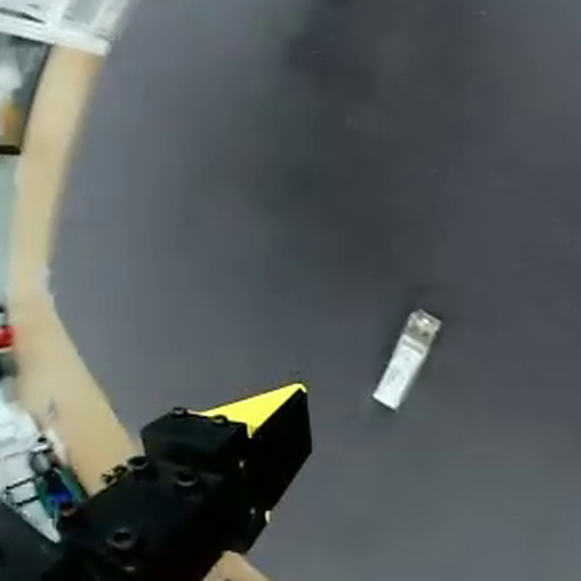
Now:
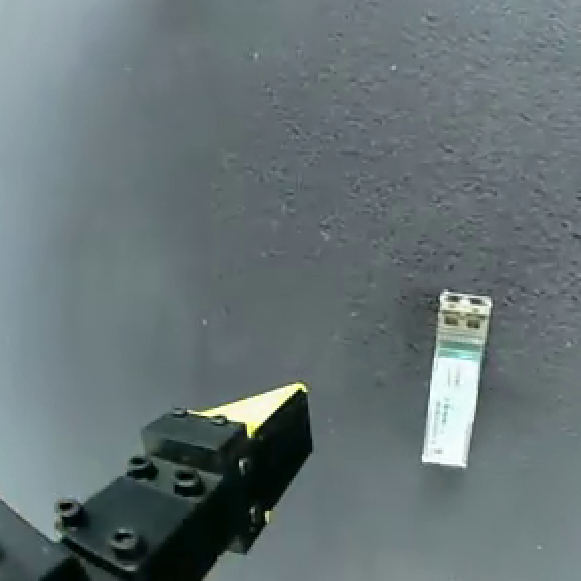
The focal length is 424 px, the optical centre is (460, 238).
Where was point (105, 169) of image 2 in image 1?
[234, 149]
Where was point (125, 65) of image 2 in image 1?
[261, 79]
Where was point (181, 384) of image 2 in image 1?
[251, 303]
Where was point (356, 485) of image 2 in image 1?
[332, 399]
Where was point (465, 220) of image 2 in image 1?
[442, 275]
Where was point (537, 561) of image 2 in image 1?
[418, 495]
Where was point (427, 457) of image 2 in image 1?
[376, 398]
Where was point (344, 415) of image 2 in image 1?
[340, 356]
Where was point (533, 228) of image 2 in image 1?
[480, 295]
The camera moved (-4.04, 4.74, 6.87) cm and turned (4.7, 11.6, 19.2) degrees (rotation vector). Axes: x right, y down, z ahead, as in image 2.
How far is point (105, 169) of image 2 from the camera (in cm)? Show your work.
Match in image 1: (234, 149)
Lens distortion: too large to triangulate
Estimated depth ~ 12.8 cm
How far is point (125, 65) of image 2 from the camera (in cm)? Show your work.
Match in image 1: (261, 79)
Lens distortion: too large to triangulate
Estimated depth ~ 12.8 cm
